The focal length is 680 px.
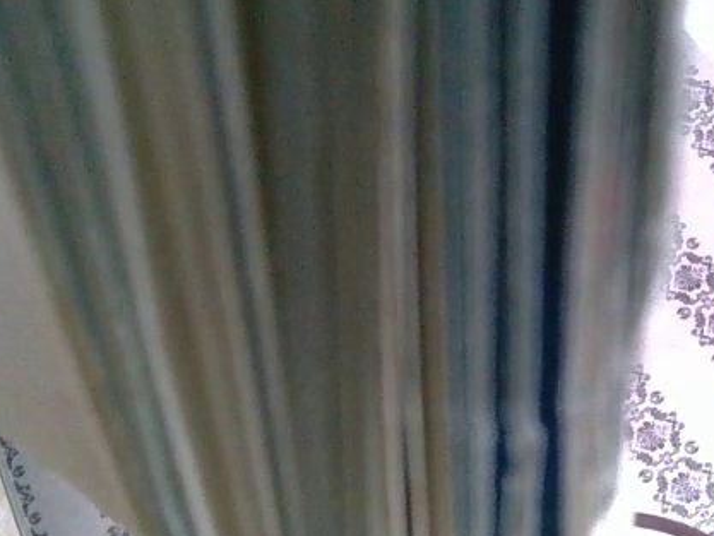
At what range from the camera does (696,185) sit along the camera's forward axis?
2.413ft

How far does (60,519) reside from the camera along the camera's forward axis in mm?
784

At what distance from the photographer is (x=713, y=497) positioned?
646 mm

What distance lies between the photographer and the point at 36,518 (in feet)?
2.591

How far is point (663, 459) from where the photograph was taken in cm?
66.5

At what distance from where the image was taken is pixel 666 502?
654 mm
